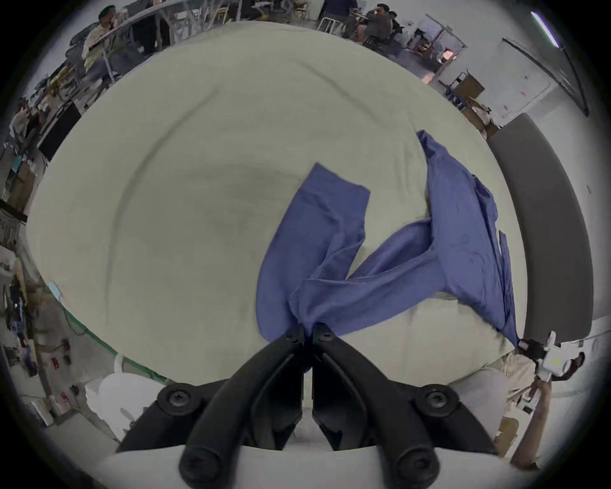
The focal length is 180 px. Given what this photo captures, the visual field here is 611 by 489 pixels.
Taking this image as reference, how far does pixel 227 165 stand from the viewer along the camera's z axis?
203 millimetres

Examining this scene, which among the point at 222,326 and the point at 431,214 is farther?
the point at 431,214

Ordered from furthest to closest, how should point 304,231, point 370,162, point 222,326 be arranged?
1. point 370,162
2. point 304,231
3. point 222,326

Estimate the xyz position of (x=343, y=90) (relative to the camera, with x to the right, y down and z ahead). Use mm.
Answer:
(88, -362, 317)

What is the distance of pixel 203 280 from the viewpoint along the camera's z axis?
0.17 meters

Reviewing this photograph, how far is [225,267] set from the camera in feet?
0.59

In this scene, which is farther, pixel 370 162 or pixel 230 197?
pixel 370 162

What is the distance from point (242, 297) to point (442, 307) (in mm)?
308

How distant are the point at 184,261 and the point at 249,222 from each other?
0.09m

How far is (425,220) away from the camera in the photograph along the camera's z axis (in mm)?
260

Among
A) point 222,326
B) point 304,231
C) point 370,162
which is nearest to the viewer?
point 222,326

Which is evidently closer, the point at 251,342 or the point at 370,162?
the point at 251,342

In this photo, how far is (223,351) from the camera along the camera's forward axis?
0.526 ft

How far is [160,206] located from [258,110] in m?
0.21

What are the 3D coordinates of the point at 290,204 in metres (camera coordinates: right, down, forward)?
(-0.018, -0.048, 0.212)

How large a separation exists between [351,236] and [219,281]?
0.16 m

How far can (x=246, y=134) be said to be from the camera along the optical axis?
0.727 feet

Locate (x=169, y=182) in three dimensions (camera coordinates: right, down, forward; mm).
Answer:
(-174, -79, 180)

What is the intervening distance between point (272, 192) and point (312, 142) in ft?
0.36

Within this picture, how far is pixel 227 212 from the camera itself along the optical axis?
0.19m

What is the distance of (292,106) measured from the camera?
25.9 cm

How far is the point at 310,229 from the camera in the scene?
0.21 metres

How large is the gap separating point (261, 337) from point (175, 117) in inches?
14.04
